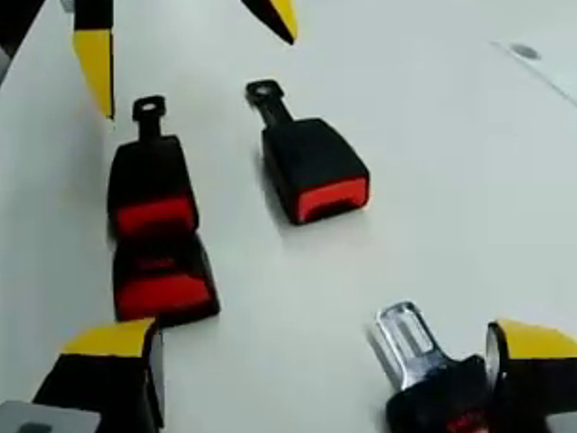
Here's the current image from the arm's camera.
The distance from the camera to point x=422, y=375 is 16.5 cm.
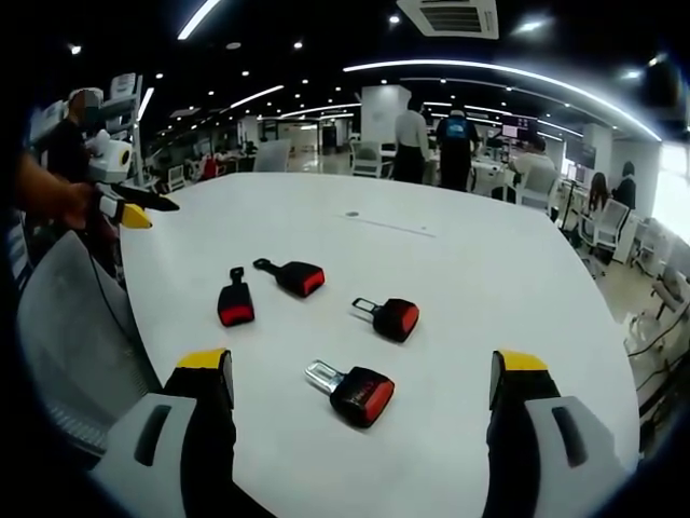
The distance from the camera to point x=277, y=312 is 31.5 cm.
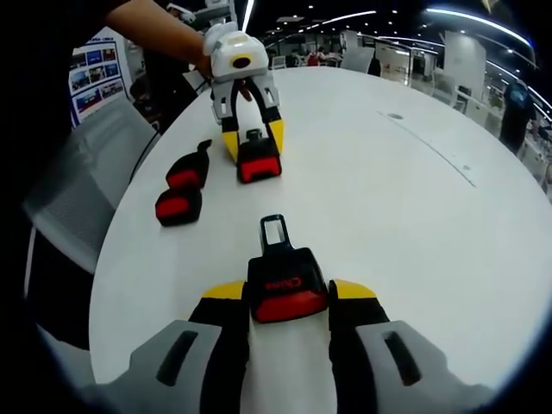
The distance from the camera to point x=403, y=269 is 12.1 cm.
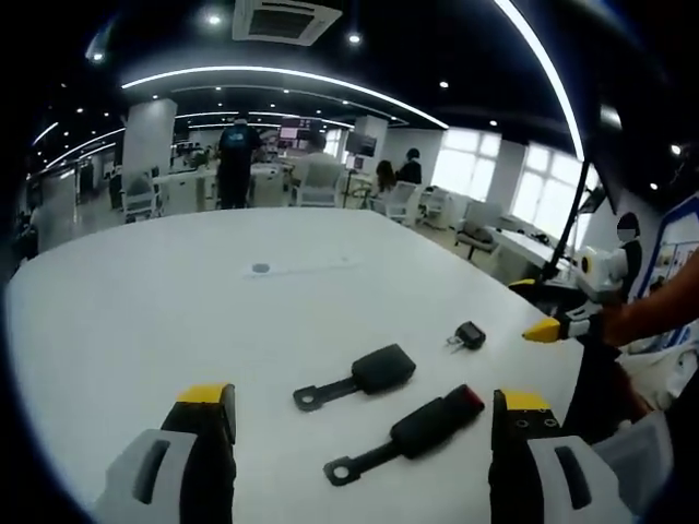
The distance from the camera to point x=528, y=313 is 54.1 cm.
